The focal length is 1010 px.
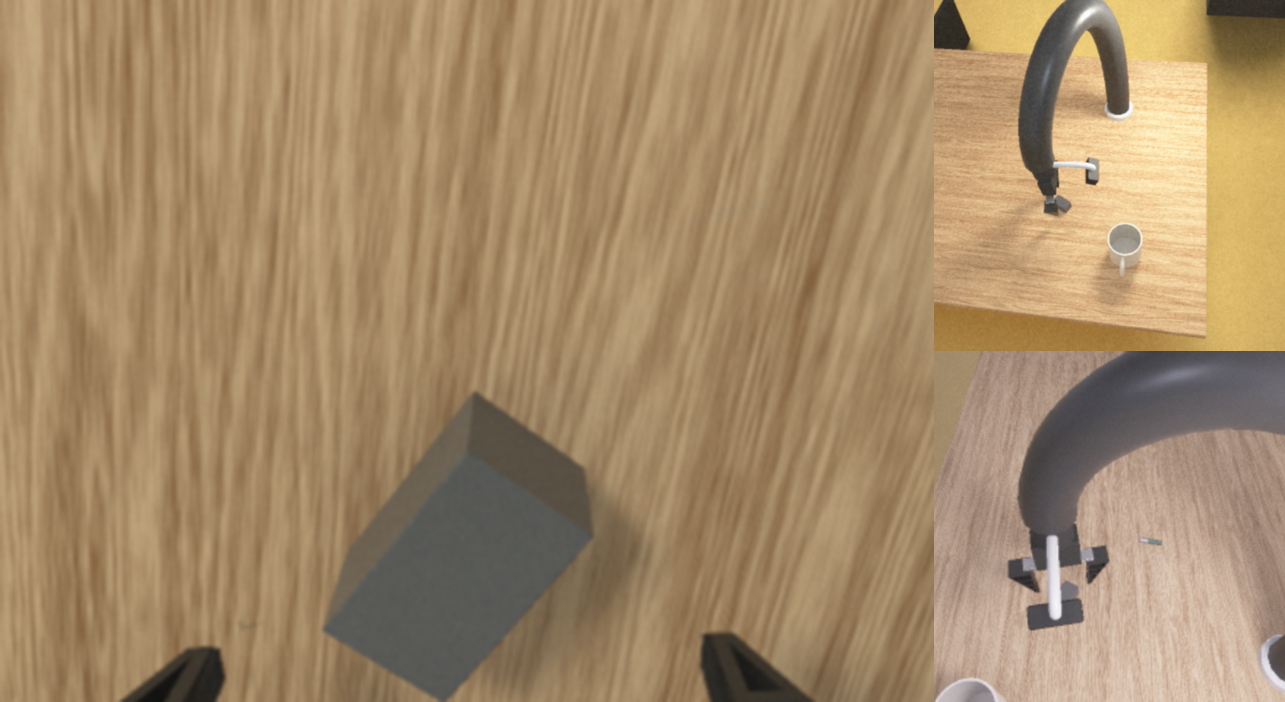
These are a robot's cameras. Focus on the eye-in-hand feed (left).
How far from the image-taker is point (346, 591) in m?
0.18

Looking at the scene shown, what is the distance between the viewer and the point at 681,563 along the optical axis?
0.20 metres

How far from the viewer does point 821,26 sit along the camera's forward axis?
0.557 feet

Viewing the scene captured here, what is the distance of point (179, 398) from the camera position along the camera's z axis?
0.20 m

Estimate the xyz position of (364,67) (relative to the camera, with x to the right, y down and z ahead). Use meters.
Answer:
(-0.017, -0.047, 0.176)

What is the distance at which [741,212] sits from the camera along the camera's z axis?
0.591 feet

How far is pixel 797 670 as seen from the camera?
0.21 m

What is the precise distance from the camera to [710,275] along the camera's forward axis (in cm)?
18.4

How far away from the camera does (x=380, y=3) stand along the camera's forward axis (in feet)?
0.57

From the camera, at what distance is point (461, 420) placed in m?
0.19

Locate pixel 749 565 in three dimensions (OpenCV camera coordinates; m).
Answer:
(0.059, 0.044, 0.202)
